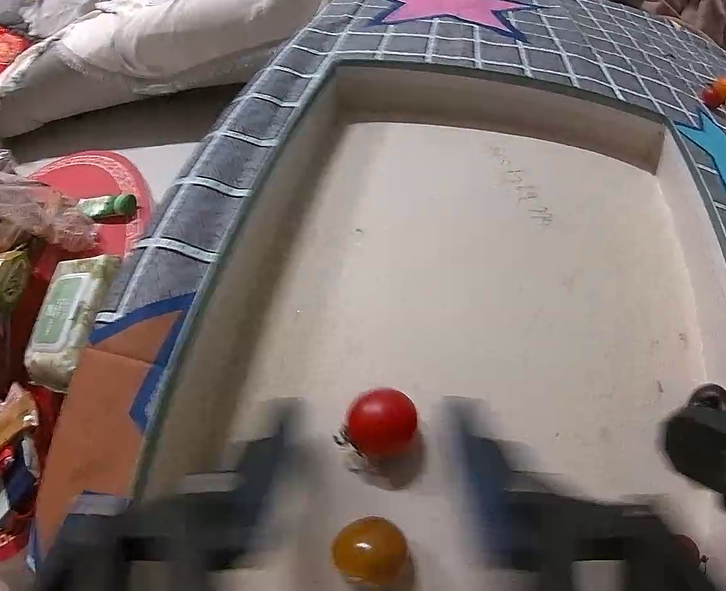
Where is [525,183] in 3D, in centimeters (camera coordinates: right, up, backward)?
(8.2, 5.7, -18.2)

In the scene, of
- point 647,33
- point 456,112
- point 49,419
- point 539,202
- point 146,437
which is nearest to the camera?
point 146,437

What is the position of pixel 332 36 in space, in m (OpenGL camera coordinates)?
(-0.029, 0.232, -0.297)

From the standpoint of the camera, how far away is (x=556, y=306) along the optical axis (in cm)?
14.6

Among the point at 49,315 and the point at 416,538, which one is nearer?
the point at 416,538

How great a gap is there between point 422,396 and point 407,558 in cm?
5.6

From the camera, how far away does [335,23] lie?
12.32 inches

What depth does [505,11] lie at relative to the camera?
33.2 cm

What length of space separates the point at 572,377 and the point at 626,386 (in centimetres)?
2.5

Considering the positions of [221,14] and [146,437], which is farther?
[221,14]

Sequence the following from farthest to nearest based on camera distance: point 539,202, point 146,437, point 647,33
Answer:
point 647,33, point 539,202, point 146,437

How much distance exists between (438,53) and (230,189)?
20.3 centimetres

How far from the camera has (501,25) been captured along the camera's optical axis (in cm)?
30.5

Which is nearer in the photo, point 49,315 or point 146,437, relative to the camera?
point 146,437

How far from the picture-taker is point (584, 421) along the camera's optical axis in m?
0.122

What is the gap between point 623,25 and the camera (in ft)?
1.092

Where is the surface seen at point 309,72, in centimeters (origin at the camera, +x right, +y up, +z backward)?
(-4.1, 16.9, -26.3)

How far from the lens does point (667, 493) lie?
0.101 metres

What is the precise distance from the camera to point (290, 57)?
27.0 cm

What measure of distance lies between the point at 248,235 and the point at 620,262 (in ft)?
0.538

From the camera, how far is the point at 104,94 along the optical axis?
108.4cm

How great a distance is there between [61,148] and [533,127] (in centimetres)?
194.9
